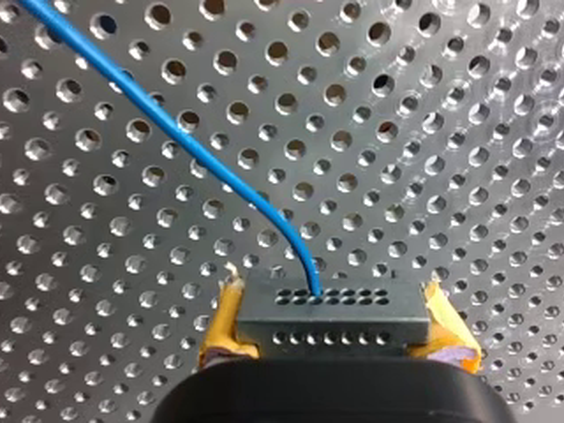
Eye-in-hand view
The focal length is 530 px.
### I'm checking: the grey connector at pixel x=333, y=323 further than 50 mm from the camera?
yes

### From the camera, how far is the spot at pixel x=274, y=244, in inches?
~9.8 in

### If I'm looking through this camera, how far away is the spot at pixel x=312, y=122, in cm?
~22.6 cm

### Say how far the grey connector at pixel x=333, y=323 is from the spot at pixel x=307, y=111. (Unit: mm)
~126 mm

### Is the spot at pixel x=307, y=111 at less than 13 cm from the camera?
no

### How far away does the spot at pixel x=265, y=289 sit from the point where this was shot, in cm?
~12.3 cm

